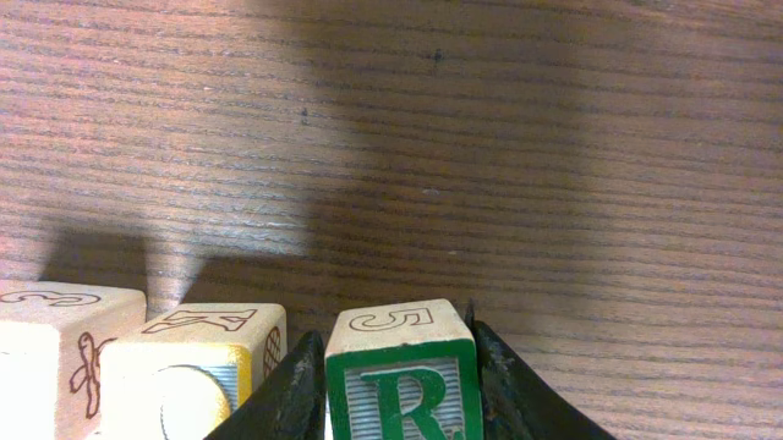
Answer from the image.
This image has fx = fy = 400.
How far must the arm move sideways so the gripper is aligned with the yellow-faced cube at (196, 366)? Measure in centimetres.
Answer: left: 3.7 centimetres
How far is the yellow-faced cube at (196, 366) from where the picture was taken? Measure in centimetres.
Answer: 7.7 centimetres
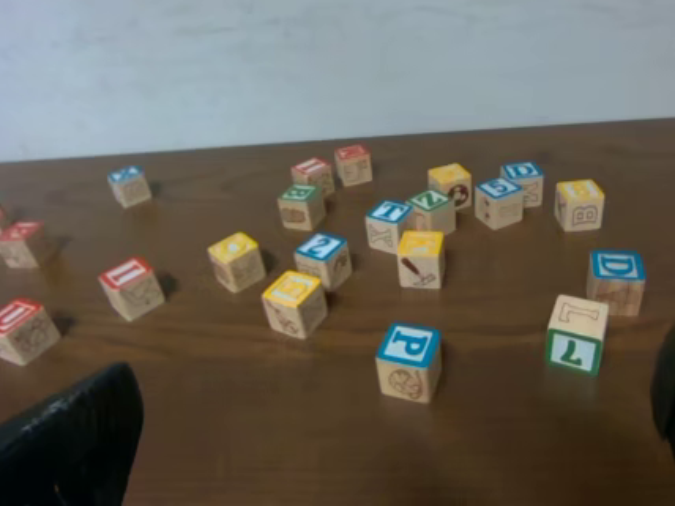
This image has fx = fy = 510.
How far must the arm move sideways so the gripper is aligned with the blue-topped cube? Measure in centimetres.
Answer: right: 0.8 centimetres
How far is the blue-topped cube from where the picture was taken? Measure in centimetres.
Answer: 27.8 centimetres
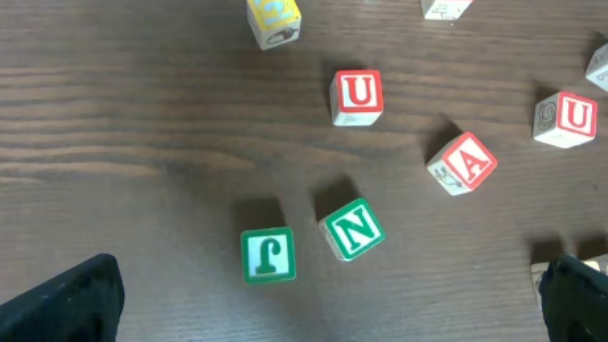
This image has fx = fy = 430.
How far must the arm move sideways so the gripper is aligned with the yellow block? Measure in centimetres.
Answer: left: 3.7 centimetres
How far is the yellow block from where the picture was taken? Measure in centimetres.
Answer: 29.4 centimetres
